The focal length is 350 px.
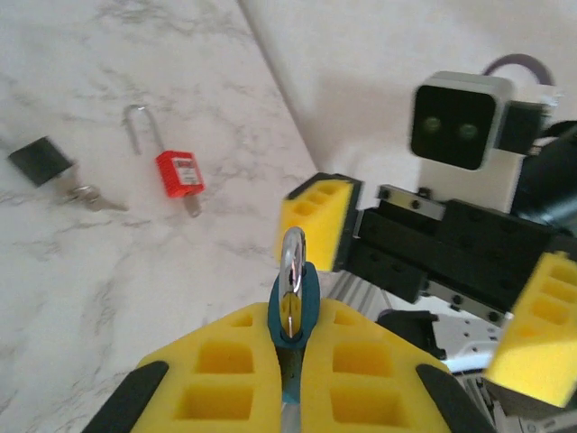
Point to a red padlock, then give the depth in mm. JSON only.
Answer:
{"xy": [178, 172], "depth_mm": 361}

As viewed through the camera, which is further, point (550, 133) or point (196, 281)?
point (196, 281)

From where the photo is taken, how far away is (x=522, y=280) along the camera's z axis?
177mm

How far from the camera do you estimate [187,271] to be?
1.155ft

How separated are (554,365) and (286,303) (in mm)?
103

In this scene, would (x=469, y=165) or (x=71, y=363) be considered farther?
(x=71, y=363)

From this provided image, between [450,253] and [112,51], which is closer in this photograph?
[450,253]

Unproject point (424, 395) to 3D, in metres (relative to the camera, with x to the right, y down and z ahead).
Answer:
(0.022, 0.029, 0.057)

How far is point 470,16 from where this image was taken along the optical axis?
0.601 meters

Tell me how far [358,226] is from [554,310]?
12.1cm

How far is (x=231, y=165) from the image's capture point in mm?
482

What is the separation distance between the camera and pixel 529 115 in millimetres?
161

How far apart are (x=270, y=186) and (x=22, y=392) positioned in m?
0.396

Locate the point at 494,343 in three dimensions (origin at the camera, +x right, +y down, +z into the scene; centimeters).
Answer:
(24.3, 15.0, 41.0)

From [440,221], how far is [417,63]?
0.557 meters

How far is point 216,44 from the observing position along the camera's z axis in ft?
1.870

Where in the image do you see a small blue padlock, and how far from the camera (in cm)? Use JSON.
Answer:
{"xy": [293, 311], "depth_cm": 7.6}

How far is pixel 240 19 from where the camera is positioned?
68.3 cm

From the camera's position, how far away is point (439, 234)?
201 mm
